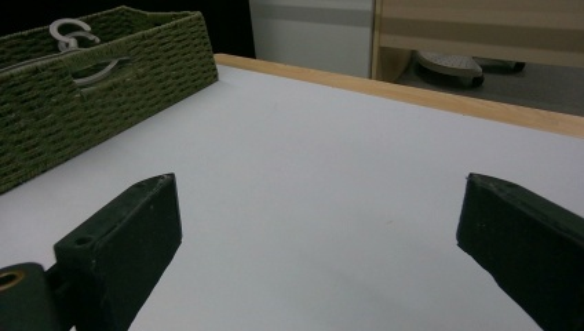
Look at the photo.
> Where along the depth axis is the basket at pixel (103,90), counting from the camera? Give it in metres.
Roughly 0.415 m from the viewpoint.
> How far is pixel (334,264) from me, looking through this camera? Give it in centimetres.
Pixel (334,264) sits about 24.5 cm away.
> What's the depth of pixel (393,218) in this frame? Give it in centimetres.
I'd estimate 27.5 cm.
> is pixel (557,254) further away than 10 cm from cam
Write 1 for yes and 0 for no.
0
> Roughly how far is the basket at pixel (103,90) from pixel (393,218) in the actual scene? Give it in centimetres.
Roughly 41.1 cm.
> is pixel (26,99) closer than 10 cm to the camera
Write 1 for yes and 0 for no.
0
